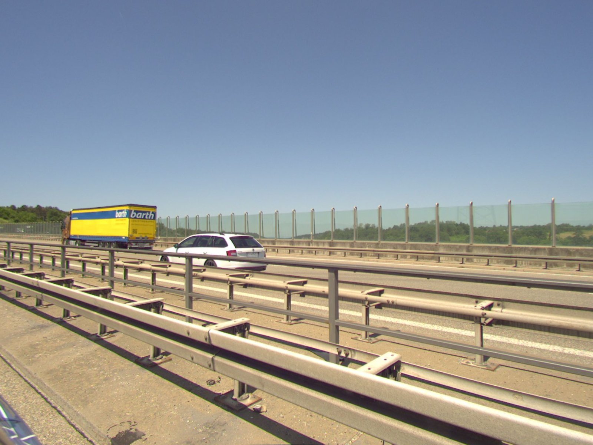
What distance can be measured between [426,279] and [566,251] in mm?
10396

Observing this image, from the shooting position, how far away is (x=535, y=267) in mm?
19555

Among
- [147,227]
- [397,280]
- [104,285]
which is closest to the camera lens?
[104,285]

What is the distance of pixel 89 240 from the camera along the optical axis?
36.6 m

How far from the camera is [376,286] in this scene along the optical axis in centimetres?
1110

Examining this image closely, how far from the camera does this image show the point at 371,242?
2617cm

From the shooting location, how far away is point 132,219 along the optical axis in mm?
31059

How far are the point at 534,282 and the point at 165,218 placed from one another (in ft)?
87.8

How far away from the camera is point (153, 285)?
957 cm

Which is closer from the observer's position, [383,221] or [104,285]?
[104,285]

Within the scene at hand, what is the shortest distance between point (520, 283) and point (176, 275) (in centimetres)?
1145

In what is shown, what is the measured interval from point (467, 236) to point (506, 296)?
1336cm

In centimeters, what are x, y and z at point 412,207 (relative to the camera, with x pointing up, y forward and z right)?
(95, 2460, 768)

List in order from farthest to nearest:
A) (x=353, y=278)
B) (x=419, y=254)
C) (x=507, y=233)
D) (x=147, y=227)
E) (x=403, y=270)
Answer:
1. (x=147, y=227)
2. (x=419, y=254)
3. (x=507, y=233)
4. (x=403, y=270)
5. (x=353, y=278)

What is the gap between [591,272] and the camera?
57.5 feet

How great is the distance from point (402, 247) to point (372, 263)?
15860mm

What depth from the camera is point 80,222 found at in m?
38.3

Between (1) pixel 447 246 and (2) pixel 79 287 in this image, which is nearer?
(2) pixel 79 287

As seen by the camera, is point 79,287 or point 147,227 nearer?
point 79,287

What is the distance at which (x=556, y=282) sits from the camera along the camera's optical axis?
13452 millimetres

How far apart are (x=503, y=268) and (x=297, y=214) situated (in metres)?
16.1

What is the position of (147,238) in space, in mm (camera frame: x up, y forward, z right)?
(-1278, 30010, -12156)

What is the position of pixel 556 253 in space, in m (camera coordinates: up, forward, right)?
(-1.53, 19.22, 13.33)
